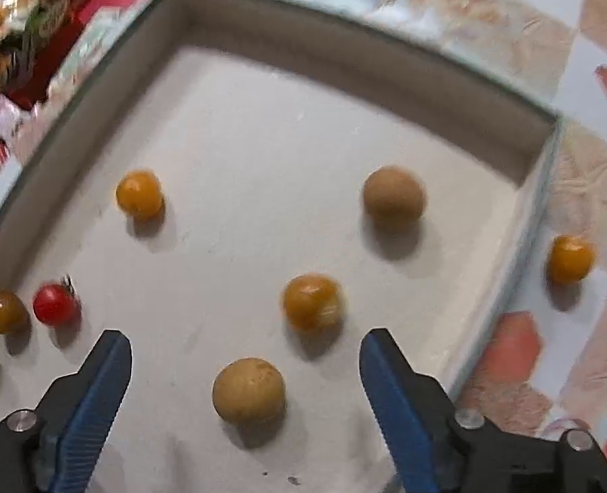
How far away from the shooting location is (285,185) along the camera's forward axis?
0.592ft

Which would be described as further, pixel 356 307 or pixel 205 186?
pixel 205 186

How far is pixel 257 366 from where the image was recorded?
0.145 meters

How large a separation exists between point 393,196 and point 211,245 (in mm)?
80

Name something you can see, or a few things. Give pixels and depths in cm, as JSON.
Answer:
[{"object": "tray", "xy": [534, 177], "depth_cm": 15.2}, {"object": "brown fruit", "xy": [249, 389], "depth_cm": 13.9}]

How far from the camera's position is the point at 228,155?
0.188m

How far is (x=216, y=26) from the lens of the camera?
0.206 meters

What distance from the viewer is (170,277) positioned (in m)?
0.176

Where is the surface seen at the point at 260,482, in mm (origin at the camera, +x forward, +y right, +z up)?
(151, -15, -98)

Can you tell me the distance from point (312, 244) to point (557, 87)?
155 millimetres

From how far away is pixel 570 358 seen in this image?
150mm

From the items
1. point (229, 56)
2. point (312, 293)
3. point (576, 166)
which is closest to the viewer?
point (312, 293)

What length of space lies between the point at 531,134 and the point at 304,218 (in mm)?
108

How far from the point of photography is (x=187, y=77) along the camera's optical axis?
20.3 cm

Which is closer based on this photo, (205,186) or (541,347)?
(541,347)

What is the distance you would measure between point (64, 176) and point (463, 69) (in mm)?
201

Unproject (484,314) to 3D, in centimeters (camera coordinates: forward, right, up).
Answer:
(13.7, 6.5, -2.4)

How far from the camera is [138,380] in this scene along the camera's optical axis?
16.6cm
